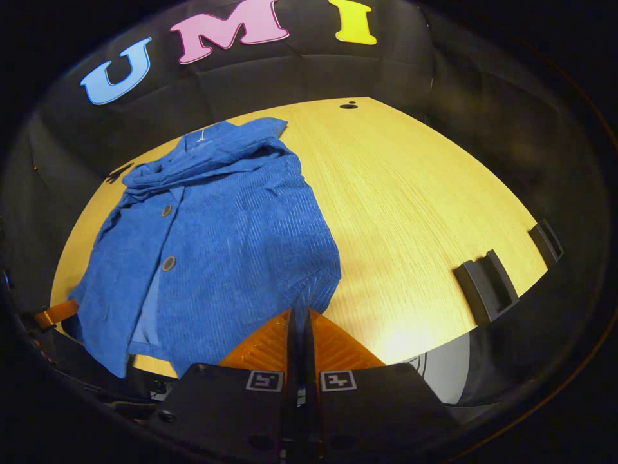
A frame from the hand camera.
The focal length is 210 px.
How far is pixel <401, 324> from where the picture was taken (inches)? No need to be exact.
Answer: Around 6 inches.
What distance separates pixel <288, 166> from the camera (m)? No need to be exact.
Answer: Around 0.28 meters.
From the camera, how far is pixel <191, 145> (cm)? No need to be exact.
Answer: Around 45 centimeters.
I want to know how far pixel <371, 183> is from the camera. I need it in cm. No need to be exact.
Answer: Around 27 centimeters.
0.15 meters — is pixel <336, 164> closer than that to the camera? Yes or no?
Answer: No.
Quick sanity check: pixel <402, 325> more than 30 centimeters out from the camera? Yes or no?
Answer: No.
